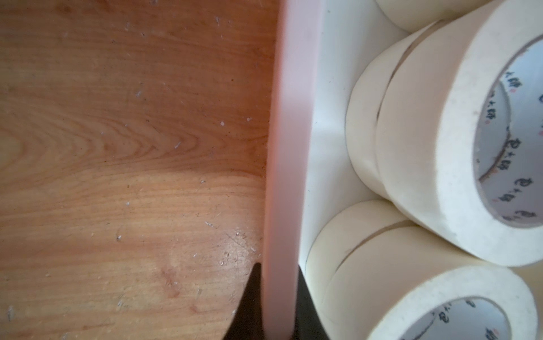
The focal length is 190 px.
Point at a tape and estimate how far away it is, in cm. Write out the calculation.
Location: (442, 86)
Edges: (459, 18), (459, 246)
Size in the image = 246 - 18 = 228 px
Physical size ≈ 9.7 cm
Depth = focal length · physical size / size in the image = 190 · 9.7 / 228 = 8.1 cm
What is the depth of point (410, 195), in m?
0.10
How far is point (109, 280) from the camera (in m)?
0.14
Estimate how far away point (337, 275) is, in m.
0.12
